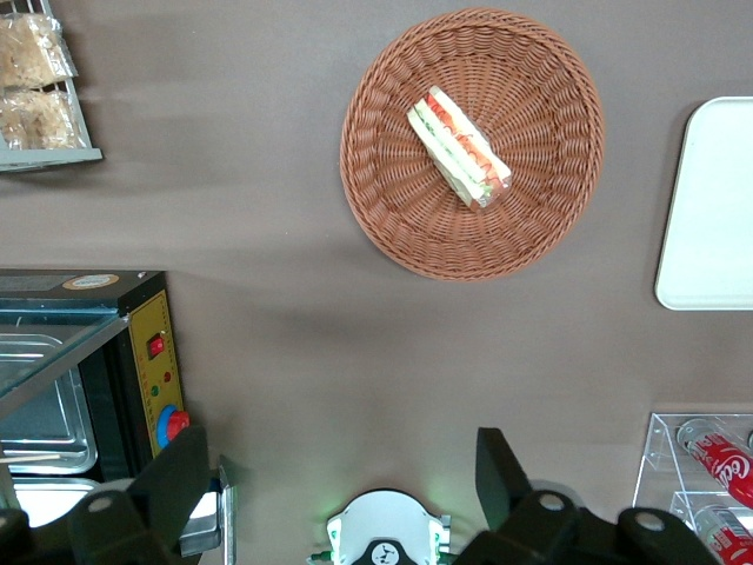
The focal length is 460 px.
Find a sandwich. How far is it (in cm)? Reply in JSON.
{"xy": [459, 147], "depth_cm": 46.2}
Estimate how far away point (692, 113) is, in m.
0.540
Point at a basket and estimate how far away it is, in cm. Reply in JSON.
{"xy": [400, 212], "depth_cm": 57.4}
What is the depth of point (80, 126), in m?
0.544
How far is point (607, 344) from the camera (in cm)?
64.0
